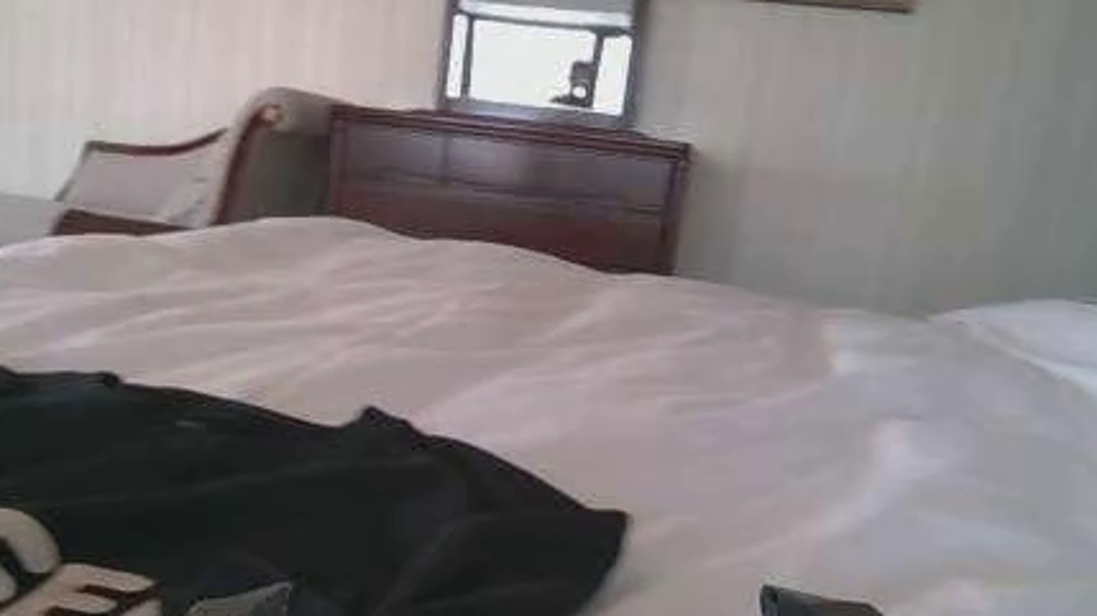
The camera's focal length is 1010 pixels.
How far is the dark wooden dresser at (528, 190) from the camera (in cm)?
326.5
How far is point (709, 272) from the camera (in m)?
3.563
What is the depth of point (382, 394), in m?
0.659
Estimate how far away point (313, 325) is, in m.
0.829
